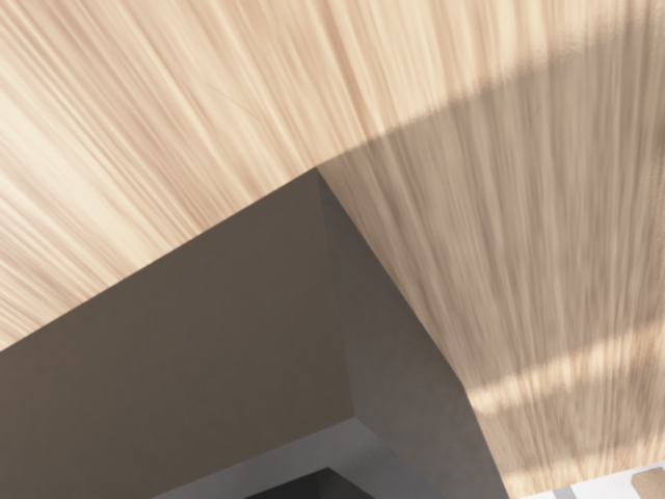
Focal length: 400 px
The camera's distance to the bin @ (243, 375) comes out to 50 millimetres.
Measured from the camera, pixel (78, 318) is 92 millimetres away.
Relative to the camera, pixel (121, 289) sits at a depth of 91 millimetres.
